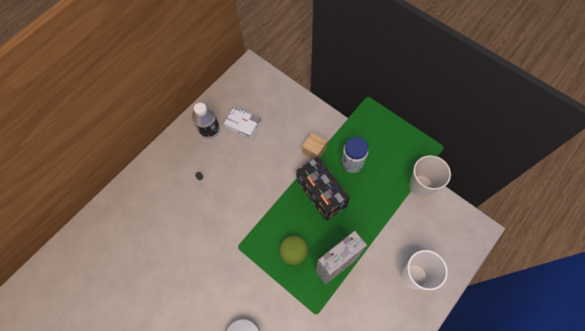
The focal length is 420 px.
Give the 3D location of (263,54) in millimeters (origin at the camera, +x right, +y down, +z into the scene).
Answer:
(-141, -544, 2053)

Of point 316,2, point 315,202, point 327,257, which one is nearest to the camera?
point 327,257

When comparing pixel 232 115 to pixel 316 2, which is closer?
pixel 232 115

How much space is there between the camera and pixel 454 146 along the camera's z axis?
1497mm

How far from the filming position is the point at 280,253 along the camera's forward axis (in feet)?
3.208

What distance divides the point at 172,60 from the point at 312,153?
16.69 inches

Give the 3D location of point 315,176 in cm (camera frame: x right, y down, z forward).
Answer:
(5.6, 2.6, 100.9)

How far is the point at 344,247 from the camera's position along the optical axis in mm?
844

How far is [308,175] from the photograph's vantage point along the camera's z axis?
1.010 m

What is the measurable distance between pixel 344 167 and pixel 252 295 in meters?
0.389

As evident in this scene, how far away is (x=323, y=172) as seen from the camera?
101.2cm

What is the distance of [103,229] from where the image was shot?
1053 millimetres

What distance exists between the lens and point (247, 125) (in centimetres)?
112.6

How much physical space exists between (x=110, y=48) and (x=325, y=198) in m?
0.572

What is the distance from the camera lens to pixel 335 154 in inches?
43.83

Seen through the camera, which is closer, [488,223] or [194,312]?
[194,312]

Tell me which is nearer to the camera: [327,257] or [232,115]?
[327,257]

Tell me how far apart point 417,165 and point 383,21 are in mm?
502

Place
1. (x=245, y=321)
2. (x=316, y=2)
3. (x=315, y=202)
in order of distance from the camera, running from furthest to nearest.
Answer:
(x=316, y=2) → (x=315, y=202) → (x=245, y=321)

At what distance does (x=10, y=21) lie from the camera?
2168 millimetres

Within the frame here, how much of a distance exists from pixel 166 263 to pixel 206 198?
0.602ft

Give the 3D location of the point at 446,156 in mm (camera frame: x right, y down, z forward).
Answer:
(582, -35, 1578)

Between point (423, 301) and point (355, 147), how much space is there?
15.37 inches
